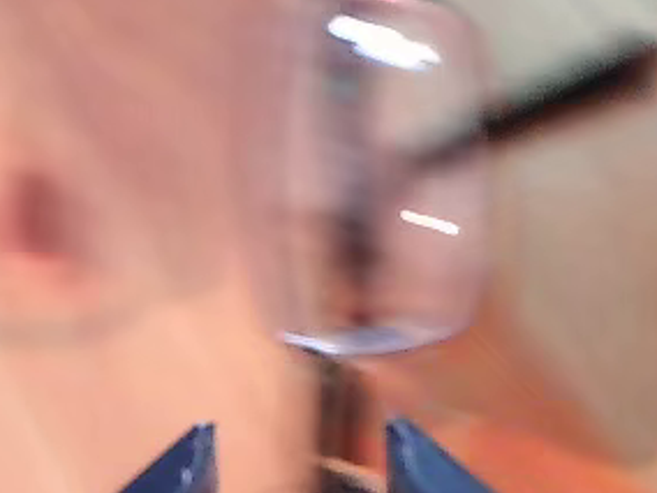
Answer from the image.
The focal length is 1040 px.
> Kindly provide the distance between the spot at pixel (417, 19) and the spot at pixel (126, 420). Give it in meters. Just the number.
0.088
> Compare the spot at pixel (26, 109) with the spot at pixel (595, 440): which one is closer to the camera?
spot at pixel (595, 440)
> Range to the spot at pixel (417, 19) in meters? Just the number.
0.161
